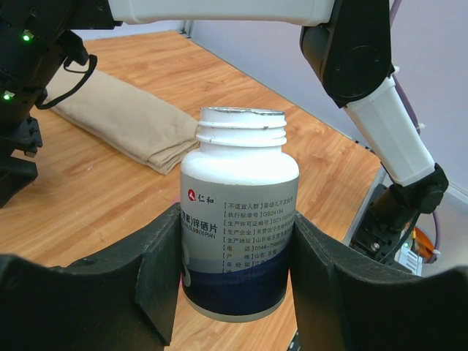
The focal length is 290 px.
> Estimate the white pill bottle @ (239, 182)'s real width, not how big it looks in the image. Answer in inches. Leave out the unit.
1.8
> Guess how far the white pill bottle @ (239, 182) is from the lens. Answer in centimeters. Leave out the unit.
10.0
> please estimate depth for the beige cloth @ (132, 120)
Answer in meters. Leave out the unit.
0.471
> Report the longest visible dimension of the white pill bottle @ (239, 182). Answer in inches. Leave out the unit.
3.3
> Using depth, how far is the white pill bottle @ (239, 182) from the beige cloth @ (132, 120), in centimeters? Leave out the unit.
42.1
